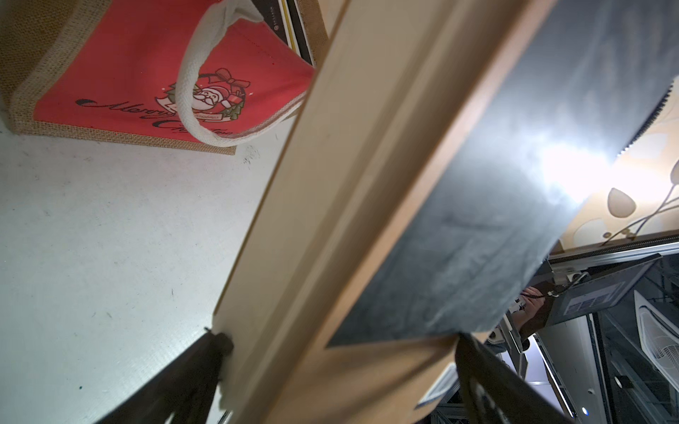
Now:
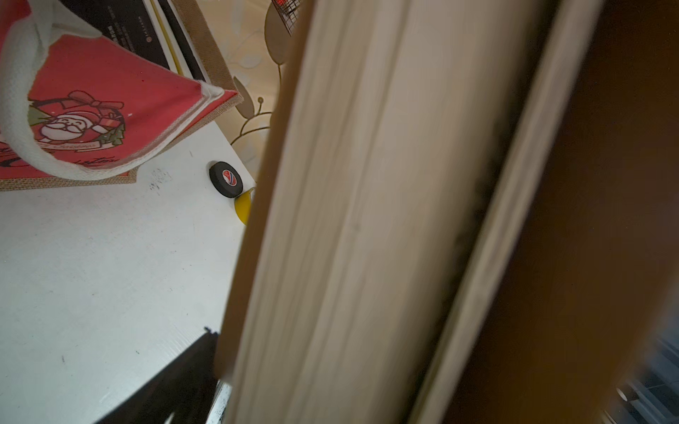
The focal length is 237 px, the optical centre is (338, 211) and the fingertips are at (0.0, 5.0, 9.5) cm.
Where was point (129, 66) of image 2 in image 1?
[269, 50]
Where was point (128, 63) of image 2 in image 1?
[270, 47]
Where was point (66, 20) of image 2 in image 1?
[245, 6]
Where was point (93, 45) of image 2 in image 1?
[254, 29]
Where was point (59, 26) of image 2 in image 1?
[239, 10]
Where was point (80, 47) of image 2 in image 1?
[243, 30]
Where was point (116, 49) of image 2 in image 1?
[268, 34]
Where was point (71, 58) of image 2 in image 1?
[234, 39]
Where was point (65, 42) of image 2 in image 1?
[237, 24]
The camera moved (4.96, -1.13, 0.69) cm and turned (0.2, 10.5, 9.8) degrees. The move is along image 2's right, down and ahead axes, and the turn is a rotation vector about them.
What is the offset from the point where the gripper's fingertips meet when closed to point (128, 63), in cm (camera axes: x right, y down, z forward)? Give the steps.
Same point in image 1: (270, 47)
Lens distortion: small
Corrected for the turn = (270, 47) rotated by (-0.2, -10.5, -9.8) degrees = (190, 53)
Disparity in x = 190 - 128 = 62 px
Pixels from centre = 190 - 338 = -148 px
Depth = (focal length * move right - pixels from centre * move ahead) / disparity = (237 * 4.96 - (-148) * 0.69) / 62 = (1175.52 - (-102.12)) / 62 = 1277.64 / 62 = 20.6 cm
Right of the camera ~ -18.3 cm
Down from the camera ~ -12.1 cm
Offset = (right, down, depth) - fingertips = (-18.3, -12.1, 20.6) - (0.0, 5.0, 9.5) = (-18.3, -17.1, 11.1) cm
Would closing now pinch that exact spot? no
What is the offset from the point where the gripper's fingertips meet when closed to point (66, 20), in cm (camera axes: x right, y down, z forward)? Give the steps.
Same point in image 1: (245, 6)
Lens distortion: small
Corrected for the turn = (245, 6) rotated by (-0.2, -10.5, -9.8) degrees = (152, 9)
Disparity in x = 152 - 66 = 86 px
Pixels from centre = 152 - 338 = -186 px
Depth = (focal length * move right - pixels from centre * move ahead) / disparity = (237 * 4.96 - (-186) * 0.69) / 86 = (1175.52 - (-128.34)) / 86 = 1303.86 / 86 = 15.2 cm
Right of the camera ~ -17.5 cm
Down from the camera ~ -11.5 cm
Offset = (right, down, depth) - fingertips = (-17.5, -11.5, 15.2) - (0.0, 5.0, 9.5) = (-17.5, -16.5, 5.7) cm
Would closing now pinch that exact spot? no
